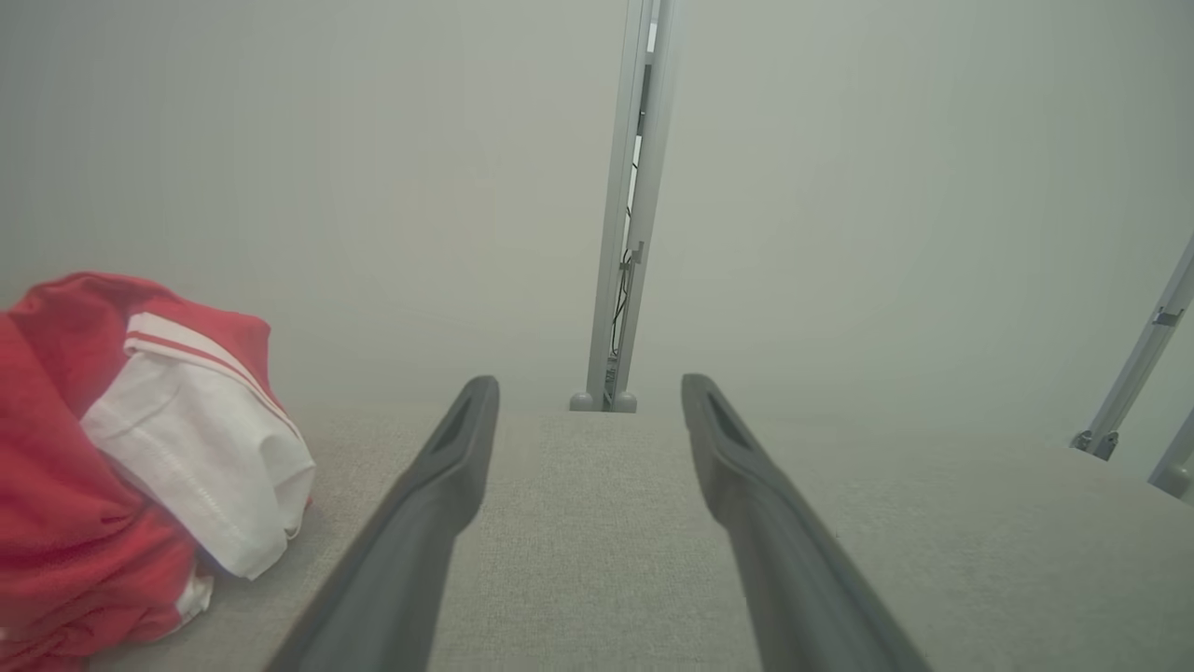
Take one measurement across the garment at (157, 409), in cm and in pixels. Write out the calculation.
Actual size ≈ 16.6 cm
Opposite edges: (157, 285), (157, 637)
Apparent size = 637 - 285 = 352 px
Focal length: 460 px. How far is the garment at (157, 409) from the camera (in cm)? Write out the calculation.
Depth = focal length · actual size / apparent size = 460 · 16.6 / 352 = 21.7 cm
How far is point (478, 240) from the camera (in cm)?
66.7
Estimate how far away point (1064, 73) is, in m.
0.63
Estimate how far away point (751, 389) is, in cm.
81.2
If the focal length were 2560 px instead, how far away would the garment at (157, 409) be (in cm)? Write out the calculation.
Depth = focal length · actual size / apparent size = 2560 · 16.6 / 352 = 120.7 cm
